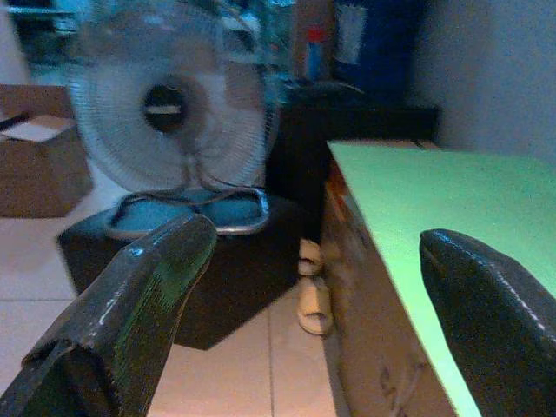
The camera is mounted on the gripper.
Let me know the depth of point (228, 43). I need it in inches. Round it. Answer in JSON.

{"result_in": 28}

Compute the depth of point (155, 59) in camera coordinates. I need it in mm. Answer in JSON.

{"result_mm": 726}

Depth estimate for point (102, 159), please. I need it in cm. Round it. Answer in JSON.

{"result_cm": 81}

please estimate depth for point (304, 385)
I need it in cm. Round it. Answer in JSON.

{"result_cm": 86}

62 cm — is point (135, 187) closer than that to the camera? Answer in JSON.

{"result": false}

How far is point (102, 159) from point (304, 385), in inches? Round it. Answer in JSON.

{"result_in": 29}

